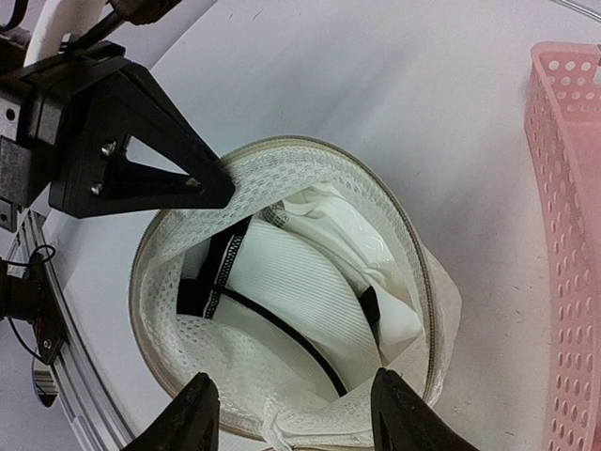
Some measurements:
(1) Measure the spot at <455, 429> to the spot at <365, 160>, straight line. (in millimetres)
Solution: 227 mm
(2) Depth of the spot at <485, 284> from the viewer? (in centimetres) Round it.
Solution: 20 cm
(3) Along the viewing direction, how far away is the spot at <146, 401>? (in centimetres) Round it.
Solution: 28 cm
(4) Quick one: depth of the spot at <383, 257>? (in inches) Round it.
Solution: 6 in
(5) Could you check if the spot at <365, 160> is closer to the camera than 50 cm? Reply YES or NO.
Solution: YES
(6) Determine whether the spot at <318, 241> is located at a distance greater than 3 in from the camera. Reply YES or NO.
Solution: YES
